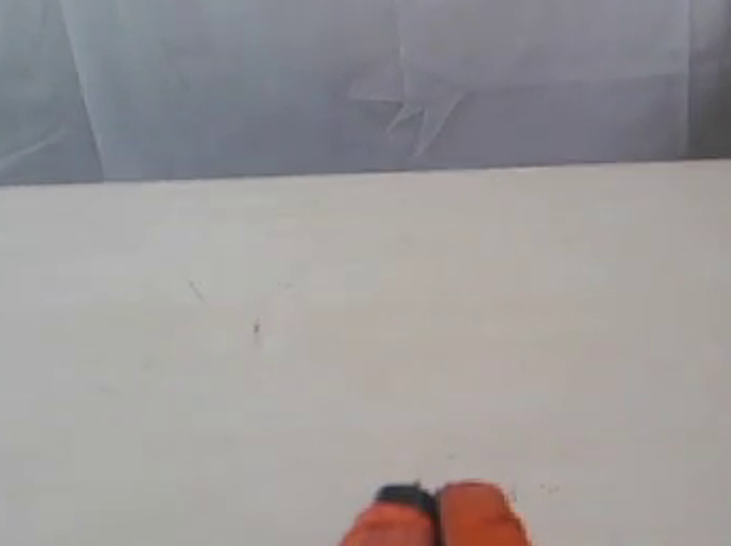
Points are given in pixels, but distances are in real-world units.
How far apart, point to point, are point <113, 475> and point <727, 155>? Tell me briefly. The distance separating point <113, 475> and point <727, 155> is roughly 21.2 in.
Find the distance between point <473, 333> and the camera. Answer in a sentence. The estimated depth of point <473, 333> from the camera is 21.5 in.
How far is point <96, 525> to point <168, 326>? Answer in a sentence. A straight line from point <96, 525> to point <168, 326> would be 5.8 in long.
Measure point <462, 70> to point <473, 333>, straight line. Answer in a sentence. The segment joining point <462, 70> and point <473, 333> has a length of 11.5 in.
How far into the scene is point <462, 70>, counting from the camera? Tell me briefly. The depth of point <462, 70> is 30.4 in.
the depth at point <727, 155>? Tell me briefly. By my estimate, point <727, 155> is 31.3 in from the camera.
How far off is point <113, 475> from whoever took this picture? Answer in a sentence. Seen from the camera, point <113, 475> lies at a depth of 18.5 in.
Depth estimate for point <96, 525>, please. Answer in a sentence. In this image, the depth of point <96, 525> is roughly 17.5 in.
